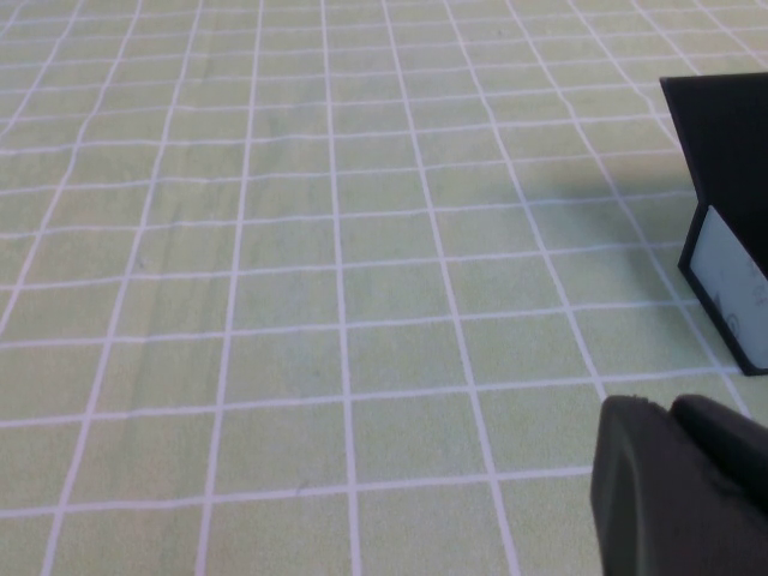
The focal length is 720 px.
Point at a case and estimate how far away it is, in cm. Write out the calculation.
Location: (726, 157)
Edges: (714, 76), (714, 322)
Size in pixels = 322 − 76 = 246 px
Actual size ≈ 10.6 cm
Distance = focal length × actual size ÷ size in pixels = 720 × 10.6 ÷ 246 = 31.0 cm
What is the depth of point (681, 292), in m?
0.329
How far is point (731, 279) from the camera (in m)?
0.297
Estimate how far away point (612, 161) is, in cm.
41.3
